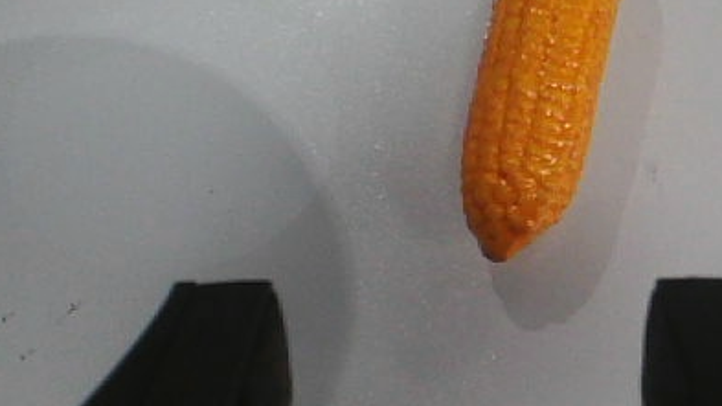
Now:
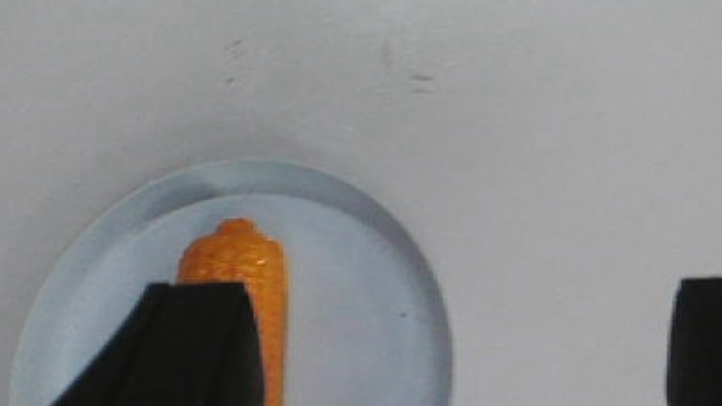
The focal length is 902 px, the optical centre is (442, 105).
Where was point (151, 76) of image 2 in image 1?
out of view
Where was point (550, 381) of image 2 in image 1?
out of view
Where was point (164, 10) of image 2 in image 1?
out of view
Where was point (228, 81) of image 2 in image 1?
out of view
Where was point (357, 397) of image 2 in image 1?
out of view
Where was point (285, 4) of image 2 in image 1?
out of view
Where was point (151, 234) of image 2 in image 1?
out of view
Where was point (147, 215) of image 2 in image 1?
out of view
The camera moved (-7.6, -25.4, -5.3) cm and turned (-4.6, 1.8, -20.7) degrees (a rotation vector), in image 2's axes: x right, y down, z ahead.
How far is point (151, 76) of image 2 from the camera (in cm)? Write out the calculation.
In image 1: out of view, so can't triangulate
Depth by eye ≈ 43.3 cm
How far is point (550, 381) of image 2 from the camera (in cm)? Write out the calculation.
In image 1: out of view, so can't triangulate
Depth by eye ≈ 40.2 cm
